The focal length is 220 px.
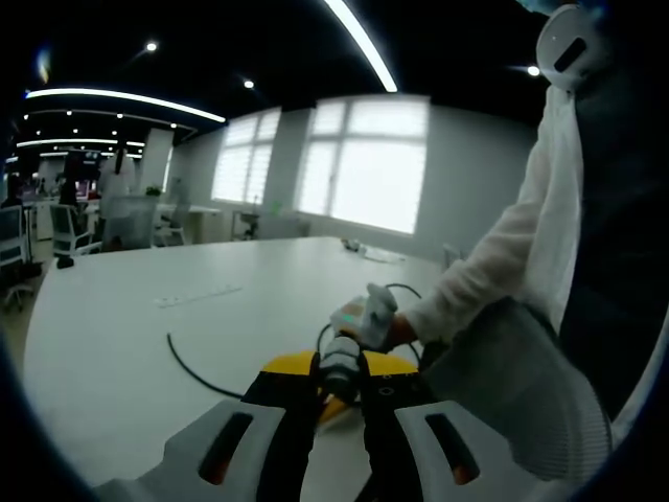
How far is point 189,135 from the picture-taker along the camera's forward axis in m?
4.171

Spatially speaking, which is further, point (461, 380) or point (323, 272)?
point (323, 272)

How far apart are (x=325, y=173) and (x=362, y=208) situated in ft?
2.285

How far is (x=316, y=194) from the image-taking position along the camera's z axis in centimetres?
282.6

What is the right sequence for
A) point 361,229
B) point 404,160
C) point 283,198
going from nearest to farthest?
point 404,160
point 361,229
point 283,198

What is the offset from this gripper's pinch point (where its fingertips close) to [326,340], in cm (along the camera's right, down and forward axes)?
(-2.5, 14.5, 37.7)

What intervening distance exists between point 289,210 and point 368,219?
3.776 feet

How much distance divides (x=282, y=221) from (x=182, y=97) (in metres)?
3.581

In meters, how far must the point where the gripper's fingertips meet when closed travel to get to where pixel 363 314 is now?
0.149

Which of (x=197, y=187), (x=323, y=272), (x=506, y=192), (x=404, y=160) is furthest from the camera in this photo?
(x=197, y=187)

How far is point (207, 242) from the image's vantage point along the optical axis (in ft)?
9.893

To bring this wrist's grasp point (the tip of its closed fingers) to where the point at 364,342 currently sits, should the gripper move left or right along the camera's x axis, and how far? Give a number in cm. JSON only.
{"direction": "right", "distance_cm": 3.3}

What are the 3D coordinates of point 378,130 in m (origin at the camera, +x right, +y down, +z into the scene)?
(0.517, -1.485, 2.336)

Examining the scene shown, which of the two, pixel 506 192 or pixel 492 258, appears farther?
pixel 506 192

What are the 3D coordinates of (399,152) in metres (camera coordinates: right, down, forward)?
(0.730, -1.160, 2.270)

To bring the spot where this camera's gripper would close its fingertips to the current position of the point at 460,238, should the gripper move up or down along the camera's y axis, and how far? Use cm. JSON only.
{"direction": "up", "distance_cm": 21.2}

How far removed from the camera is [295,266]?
41.74 inches

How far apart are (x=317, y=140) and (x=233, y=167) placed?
1.797 m

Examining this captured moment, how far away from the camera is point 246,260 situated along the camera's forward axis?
3.216ft

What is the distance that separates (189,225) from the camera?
113.88 inches

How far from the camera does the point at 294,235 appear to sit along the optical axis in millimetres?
2081

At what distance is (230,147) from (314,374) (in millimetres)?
4504

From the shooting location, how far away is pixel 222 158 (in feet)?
12.068

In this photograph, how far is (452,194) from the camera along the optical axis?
2049 millimetres

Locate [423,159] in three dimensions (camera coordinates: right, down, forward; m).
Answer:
(0.971, -1.039, 2.152)

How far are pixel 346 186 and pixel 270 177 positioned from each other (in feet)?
4.188

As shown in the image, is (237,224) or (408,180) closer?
(408,180)
